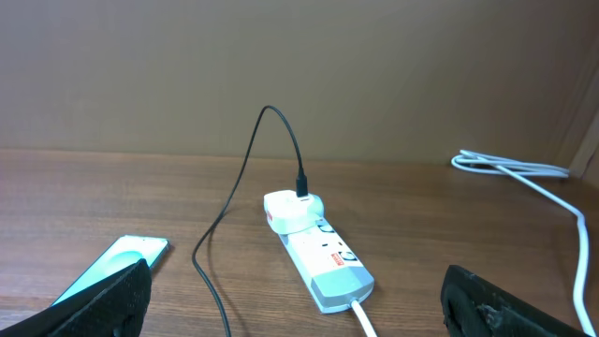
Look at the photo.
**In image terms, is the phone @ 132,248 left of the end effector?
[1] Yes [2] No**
1

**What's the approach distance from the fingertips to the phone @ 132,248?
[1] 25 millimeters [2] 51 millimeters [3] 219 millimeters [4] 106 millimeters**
3

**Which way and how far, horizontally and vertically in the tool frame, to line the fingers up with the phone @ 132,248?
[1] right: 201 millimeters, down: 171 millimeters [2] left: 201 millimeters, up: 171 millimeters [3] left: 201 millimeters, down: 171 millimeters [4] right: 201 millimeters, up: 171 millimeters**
3

